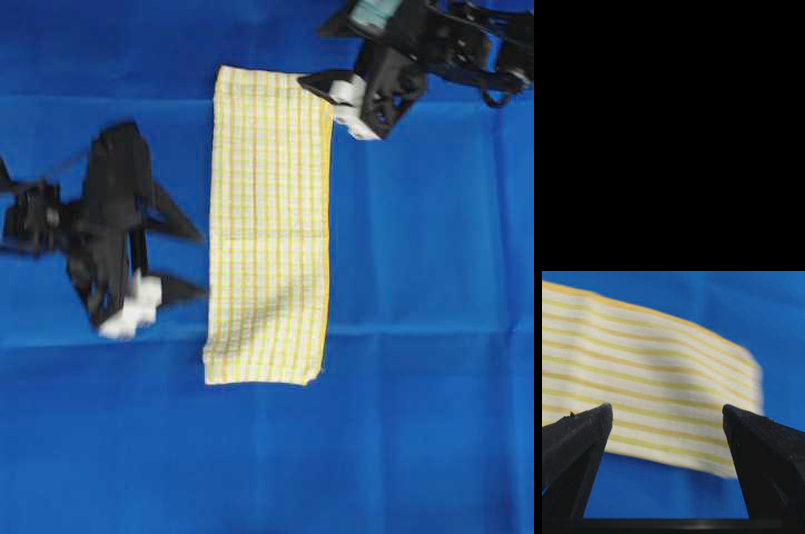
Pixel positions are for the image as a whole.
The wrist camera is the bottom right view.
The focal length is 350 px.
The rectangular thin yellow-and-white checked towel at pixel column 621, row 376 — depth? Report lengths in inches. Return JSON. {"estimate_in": 11.5}
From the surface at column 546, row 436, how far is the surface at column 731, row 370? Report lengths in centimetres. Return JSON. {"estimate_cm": 24.0}
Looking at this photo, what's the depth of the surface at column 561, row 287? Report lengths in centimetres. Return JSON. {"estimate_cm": 30.3}
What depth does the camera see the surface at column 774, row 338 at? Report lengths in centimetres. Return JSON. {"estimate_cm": 34.9}
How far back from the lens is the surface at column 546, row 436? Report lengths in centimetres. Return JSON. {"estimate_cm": 9.9}
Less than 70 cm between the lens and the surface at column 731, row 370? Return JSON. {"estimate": true}
